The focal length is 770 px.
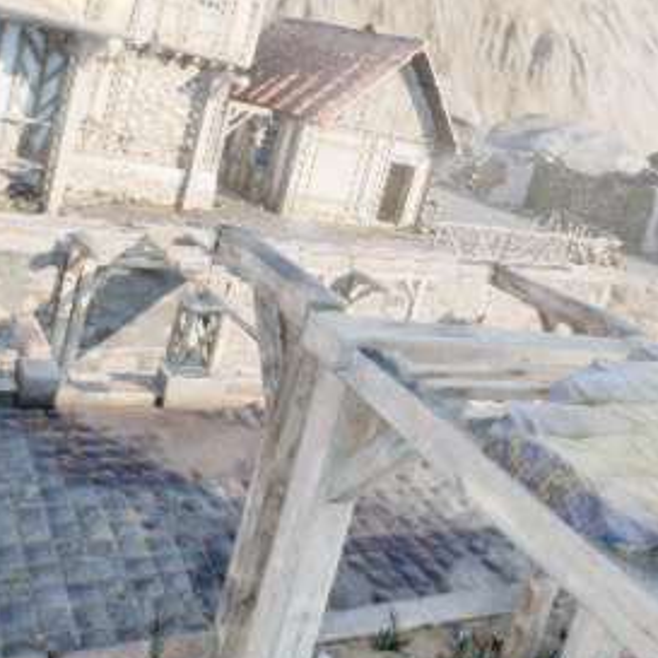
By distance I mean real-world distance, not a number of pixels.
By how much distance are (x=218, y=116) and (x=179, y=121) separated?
3.71 ft

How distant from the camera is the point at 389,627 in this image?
22.2ft

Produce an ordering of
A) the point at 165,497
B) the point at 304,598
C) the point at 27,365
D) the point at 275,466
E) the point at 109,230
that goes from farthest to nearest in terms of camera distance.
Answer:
the point at 109,230 > the point at 27,365 > the point at 165,497 > the point at 275,466 > the point at 304,598

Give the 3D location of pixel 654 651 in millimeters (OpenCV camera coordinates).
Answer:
(950, 912, 2488)

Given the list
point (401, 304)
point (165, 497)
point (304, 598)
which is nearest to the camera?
point (304, 598)

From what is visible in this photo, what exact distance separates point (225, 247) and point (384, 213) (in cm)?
2232

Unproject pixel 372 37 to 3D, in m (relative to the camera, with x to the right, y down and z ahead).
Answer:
(1.39, -9.40, 23.49)

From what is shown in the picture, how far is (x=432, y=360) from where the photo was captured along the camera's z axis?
164 inches

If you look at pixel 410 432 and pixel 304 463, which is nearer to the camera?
pixel 410 432

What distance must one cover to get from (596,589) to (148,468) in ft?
20.1

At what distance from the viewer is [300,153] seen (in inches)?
867

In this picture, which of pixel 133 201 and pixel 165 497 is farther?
pixel 133 201

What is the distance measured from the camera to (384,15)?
221 feet

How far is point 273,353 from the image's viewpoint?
4976 mm

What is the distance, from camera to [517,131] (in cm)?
4661

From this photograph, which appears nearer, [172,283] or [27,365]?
[27,365]

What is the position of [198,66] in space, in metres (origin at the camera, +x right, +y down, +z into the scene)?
(-3.39, -6.85, 19.04)

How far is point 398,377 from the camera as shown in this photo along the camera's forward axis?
365 cm

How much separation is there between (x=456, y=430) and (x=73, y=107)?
13.9 metres

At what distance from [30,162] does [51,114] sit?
3.76 feet

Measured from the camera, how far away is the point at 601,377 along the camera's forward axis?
3993mm

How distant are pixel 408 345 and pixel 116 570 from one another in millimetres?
3813

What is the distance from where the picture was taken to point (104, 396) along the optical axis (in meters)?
9.06
